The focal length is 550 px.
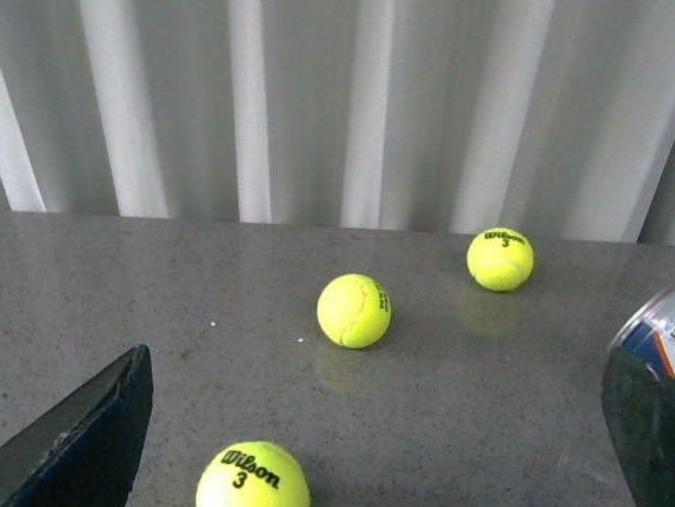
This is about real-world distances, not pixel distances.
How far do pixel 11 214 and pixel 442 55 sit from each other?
0.57 meters

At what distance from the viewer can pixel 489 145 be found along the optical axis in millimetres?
661

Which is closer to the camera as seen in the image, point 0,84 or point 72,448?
point 72,448

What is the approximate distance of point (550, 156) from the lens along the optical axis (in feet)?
2.24

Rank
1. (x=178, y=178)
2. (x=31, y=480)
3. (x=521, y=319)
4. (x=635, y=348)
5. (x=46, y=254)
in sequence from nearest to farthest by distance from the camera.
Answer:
(x=31, y=480), (x=635, y=348), (x=521, y=319), (x=46, y=254), (x=178, y=178)

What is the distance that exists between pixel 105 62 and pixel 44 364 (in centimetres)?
33.7

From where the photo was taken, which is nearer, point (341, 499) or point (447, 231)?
point (341, 499)

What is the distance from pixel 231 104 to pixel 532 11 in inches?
13.55

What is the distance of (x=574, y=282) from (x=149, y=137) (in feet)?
1.75

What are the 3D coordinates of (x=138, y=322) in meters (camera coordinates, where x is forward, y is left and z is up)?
(0.532, 0.194, -0.067)

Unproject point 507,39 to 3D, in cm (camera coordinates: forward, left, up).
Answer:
(59.6, -18.3, 23.0)

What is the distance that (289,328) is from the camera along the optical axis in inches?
21.20

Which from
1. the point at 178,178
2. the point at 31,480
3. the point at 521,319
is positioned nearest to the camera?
the point at 31,480

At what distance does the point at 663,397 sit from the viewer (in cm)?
8.6

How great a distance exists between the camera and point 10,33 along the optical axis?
58.6cm

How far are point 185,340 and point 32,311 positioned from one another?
0.534ft

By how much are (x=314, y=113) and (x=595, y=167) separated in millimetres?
356

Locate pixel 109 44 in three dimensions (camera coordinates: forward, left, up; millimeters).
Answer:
(591, 248, 227)

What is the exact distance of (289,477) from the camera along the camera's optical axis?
1.088ft

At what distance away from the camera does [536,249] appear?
714mm

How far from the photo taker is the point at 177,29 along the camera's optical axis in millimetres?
610

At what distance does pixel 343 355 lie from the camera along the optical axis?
0.51 m

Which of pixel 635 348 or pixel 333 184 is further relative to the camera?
pixel 333 184
